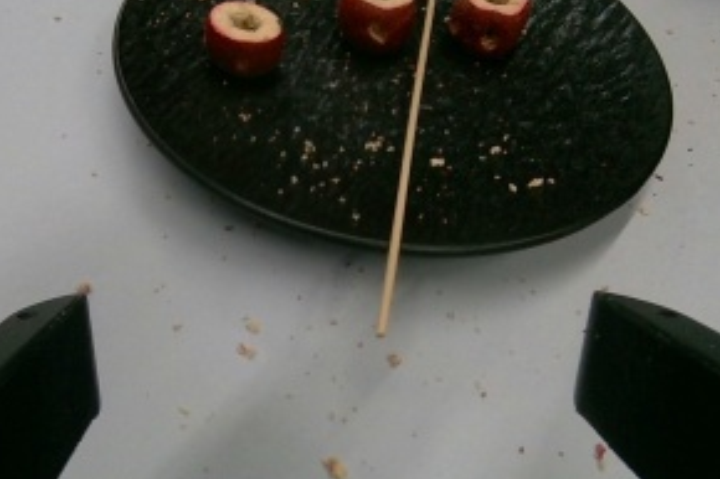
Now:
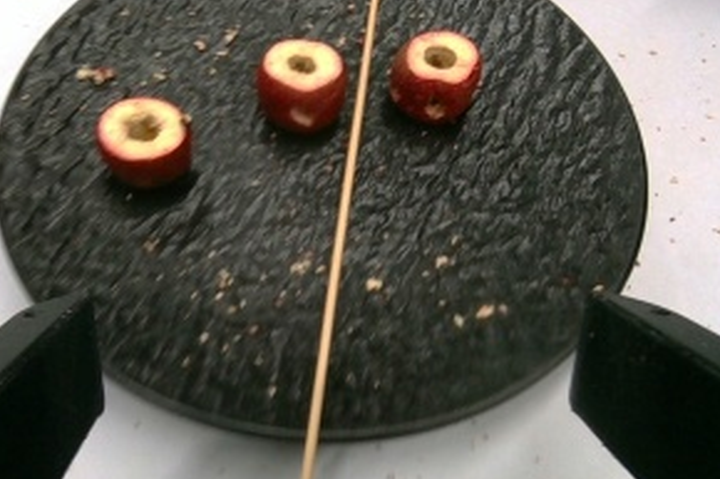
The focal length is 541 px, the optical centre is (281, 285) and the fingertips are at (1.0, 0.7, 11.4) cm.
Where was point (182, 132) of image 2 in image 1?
[279, 29]
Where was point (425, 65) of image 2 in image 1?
[484, 1]
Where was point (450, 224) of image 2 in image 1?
[501, 127]
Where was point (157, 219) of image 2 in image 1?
[250, 100]
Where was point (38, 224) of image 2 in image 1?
[151, 86]
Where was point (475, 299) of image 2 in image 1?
[526, 174]
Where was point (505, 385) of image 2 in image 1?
[555, 227]
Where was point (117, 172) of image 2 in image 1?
[217, 61]
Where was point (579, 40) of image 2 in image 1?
[611, 1]
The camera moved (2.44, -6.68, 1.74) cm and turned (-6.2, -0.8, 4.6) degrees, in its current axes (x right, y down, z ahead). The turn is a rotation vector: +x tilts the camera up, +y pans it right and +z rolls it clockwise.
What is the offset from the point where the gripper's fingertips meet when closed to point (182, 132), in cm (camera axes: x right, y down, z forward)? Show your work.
Match in image 1: (279, 29)
Lens distortion: small
With the camera's turn undone = (279, 29) rotated by (6.2, 0.8, -4.6) degrees = (262, -46)
Disparity in y = -46 - 132 = -178 px
Pixels from centre = -46 - 285 = -331 px
Depth = (focal length × move down - pixels from centre × move ahead) / disparity = (541 × (-6.68) - (-331) × 1.74) / (-178) = (-3613.88 - (-575.94)) / (-178) = -3037.94 / (-178) = 17.1 cm
Right of the camera = (x - centre x) × depth / focal length = (182 - 281) × 17.1 / 541 = -3.1 cm
Down from the camera = (y - centre y) × depth / focal length = (132 - 285) × 17.1 / 541 = -4.8 cm
Offset = (right, down, depth) - fingertips = (-3.1, -4.8, 17.1) - (1.0, 0.7, 11.4) = (-4.1, -5.5, 5.7) cm
Would closing now pinch that exact spot? no
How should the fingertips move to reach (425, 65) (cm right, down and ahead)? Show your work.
Match in image 1: (484, 1)
Lens distortion: small
With the camera's turn undone = (484, 1) rotated by (6.2, 0.8, -4.6) degrees = (479, -98)
Disparity in y = -98 - 65 = -163 px
Pixels from centre = -98 - 285 = -383 px
Depth = (focal length × move down - pixels from centre × move ahead) / disparity = (541 × (-6.68) - (-383) × 1.74) / (-163) = (-3613.88 - (-666.42)) / (-163) = -2947.46 / (-163) = 18.1 cm
Right of the camera = (x - centre x) × depth / focal length = (425 - 281) × 18.1 / 541 = 4.8 cm
Down from the camera = (y - centre y) × depth / focal length = (65 - 285) × 18.1 / 541 = -7.4 cm
Offset = (right, down, depth) - fingertips = (4.8, -7.4, 18.1) - (1.0, 0.7, 11.4) = (3.8, -8.1, 6.7) cm
Would closing now pinch that exact spot? no
